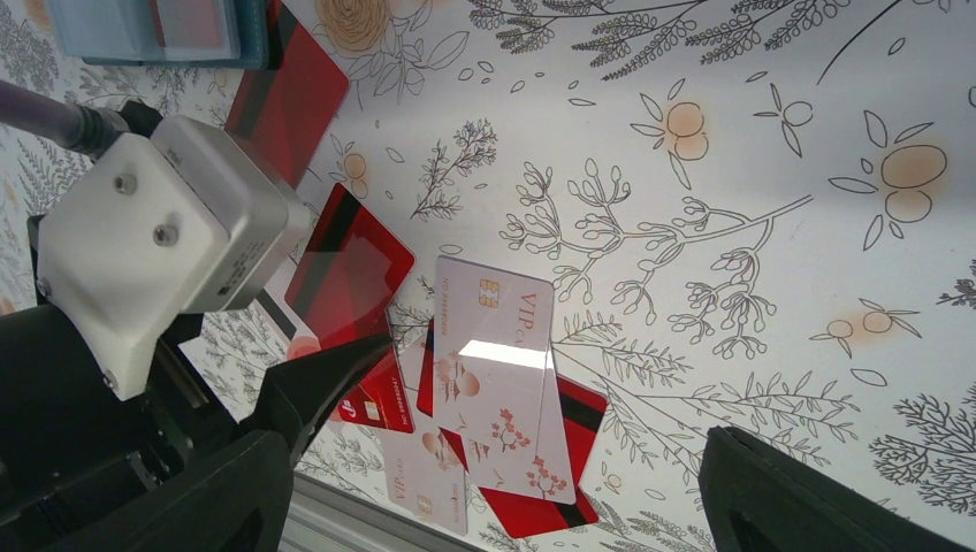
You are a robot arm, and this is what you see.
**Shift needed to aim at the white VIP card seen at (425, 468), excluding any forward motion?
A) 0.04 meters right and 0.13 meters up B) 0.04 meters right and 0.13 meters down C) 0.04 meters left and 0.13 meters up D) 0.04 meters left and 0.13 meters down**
D) 0.04 meters left and 0.13 meters down

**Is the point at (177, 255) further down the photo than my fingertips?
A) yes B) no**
B) no

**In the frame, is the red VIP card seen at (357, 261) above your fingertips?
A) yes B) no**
A) yes

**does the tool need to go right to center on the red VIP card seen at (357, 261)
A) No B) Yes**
A) No

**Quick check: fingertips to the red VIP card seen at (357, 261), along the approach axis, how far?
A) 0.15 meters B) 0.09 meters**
A) 0.15 meters

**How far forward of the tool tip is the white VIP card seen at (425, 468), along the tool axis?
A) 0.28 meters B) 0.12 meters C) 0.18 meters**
B) 0.12 meters

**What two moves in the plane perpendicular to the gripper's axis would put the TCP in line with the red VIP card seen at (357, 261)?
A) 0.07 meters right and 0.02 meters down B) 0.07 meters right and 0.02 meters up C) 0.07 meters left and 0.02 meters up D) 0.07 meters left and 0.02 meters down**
D) 0.07 meters left and 0.02 meters down

